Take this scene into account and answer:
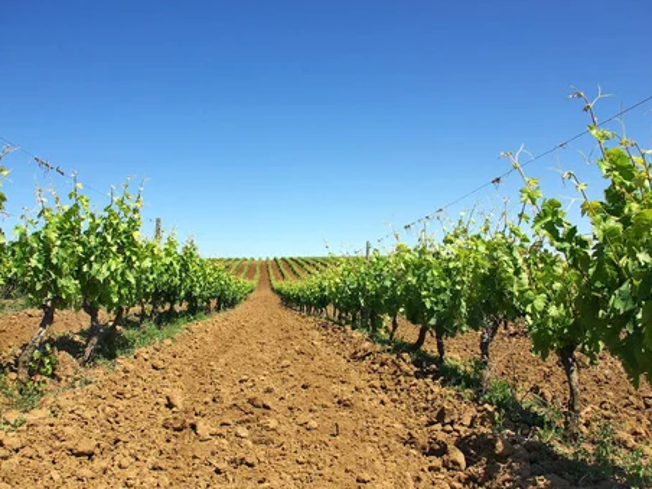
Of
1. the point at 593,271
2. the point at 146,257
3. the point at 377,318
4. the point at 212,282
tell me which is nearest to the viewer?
the point at 593,271

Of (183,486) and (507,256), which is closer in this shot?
(183,486)

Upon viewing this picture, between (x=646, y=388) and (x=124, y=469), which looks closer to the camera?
(x=124, y=469)

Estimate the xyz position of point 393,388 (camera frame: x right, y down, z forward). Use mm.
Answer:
(1065, 2297, 7922)

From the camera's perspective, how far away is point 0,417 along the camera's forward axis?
20.4ft

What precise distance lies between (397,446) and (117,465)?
10.0 feet

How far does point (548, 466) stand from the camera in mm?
4767

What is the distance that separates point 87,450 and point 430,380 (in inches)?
191

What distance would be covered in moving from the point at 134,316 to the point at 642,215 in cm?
1871

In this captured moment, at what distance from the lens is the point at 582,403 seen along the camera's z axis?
7.96 metres

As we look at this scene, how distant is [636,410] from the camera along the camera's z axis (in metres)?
7.70

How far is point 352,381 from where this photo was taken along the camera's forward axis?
844 cm

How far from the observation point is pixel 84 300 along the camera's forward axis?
10.1 metres

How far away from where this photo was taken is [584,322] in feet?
13.5

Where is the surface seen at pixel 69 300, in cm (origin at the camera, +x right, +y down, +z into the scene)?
(-483, 106, 931)

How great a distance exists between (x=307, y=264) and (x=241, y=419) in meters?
69.4

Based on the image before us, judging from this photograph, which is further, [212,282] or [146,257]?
[212,282]

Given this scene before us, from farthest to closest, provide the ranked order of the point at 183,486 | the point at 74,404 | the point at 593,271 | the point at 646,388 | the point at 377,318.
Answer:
the point at 377,318 → the point at 646,388 → the point at 74,404 → the point at 183,486 → the point at 593,271

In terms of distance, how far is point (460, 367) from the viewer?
30.7ft

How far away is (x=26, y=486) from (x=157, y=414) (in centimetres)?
230

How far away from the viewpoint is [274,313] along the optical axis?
90.9 ft

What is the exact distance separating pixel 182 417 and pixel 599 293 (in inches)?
207

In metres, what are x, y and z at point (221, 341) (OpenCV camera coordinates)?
(-2.88, 2.66, 13.61)
